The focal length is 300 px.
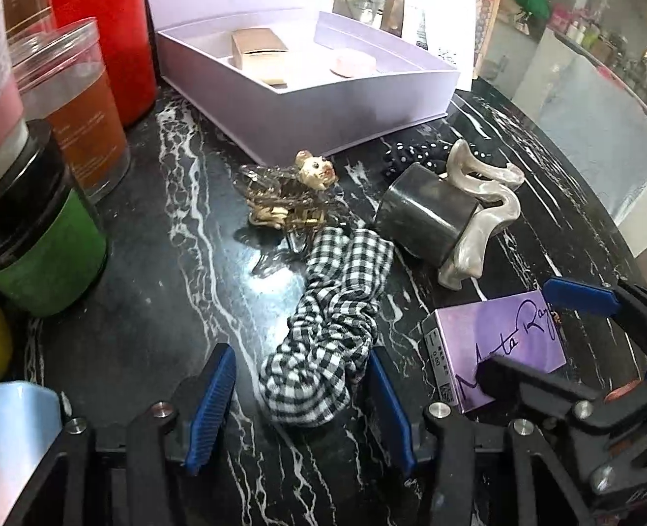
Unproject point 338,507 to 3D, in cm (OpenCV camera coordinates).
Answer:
(0.9, 10.0, 9.4)

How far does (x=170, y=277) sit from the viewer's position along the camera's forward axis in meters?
0.136

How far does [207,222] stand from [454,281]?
0.138 metres

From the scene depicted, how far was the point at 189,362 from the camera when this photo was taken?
116 millimetres

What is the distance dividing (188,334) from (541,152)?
1.420 feet

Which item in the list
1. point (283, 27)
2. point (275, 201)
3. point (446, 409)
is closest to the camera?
point (446, 409)

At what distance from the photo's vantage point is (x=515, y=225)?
20.4cm

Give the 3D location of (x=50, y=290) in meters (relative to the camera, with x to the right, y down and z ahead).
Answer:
(-0.124, 0.012, 0.095)

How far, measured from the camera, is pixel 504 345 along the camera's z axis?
0.128 m

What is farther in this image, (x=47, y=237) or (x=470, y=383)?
(x=470, y=383)

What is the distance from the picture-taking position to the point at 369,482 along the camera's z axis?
10.2 centimetres

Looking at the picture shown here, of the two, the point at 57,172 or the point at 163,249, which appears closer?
the point at 57,172

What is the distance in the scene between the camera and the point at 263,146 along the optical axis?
0.564ft

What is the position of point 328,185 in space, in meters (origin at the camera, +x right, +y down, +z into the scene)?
(0.003, -0.039, 0.148)

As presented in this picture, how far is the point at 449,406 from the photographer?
7.4cm

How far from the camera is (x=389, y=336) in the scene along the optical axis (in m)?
0.139

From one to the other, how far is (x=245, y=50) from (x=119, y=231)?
0.188m

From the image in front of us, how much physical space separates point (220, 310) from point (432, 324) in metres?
0.099

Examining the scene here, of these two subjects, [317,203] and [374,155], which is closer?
[317,203]

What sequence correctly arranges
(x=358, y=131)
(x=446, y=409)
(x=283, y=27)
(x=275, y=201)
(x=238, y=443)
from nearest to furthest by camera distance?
(x=446, y=409), (x=238, y=443), (x=275, y=201), (x=358, y=131), (x=283, y=27)

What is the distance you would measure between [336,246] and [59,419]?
153 mm

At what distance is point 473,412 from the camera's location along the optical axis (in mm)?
123
